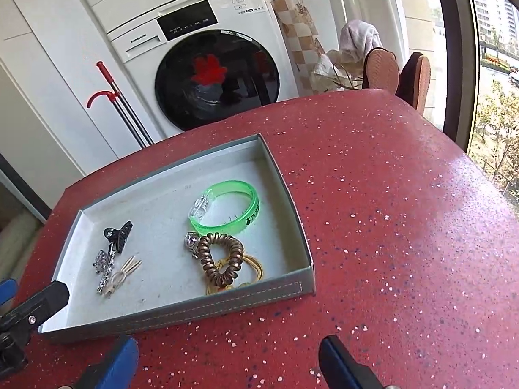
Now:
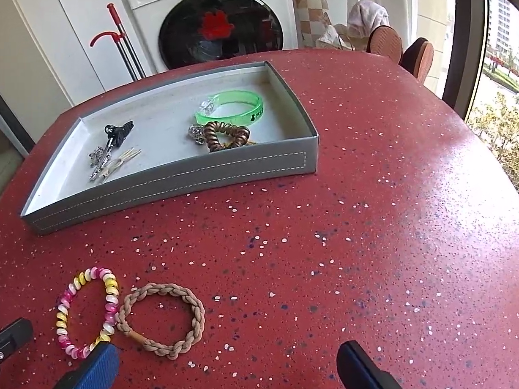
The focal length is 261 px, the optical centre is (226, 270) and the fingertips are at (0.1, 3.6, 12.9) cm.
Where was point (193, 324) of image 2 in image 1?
out of view
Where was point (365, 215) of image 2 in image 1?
[363, 341]
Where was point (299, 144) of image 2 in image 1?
[293, 276]
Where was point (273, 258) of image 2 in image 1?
out of view
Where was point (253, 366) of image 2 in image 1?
out of view
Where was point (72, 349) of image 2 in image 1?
out of view
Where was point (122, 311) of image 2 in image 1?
out of view
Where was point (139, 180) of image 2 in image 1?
[142, 316]
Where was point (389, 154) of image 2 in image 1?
[395, 248]
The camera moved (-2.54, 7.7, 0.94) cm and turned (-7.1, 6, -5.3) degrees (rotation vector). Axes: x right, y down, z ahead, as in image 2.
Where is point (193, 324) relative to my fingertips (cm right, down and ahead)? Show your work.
Same point in image 1: out of view, so can't triangulate
Depth by eye ~ 14.9 cm
Right of the camera = (x - centre x) * depth / focal length = (193 - 226) * 14.9 / 261 = -1.9 cm
Down from the camera = (y - centre y) * depth / focal length = (324 - 270) * 14.9 / 261 = 3.1 cm
From the fingertips = (right, down, depth) - fingertips = (-1.9, 3.1, 14.9) - (0.1, 3.6, 12.9) = (-2.0, -0.5, 2.0) cm
Between the fingers? no
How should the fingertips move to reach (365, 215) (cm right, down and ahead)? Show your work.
Same point in image 1: (363, 341)
Lens distortion: too large to triangulate
Depth by eye ~ 16.6 cm
Right of the camera ~ 10.0 cm
Down from the camera ~ -4.0 cm
From the fingertips = (right, down, depth) - fingertips = (10.0, -4.0, 16.6) - (0.1, 3.6, 12.9) = (9.9, -7.6, 3.7) cm
Between the fingers? no
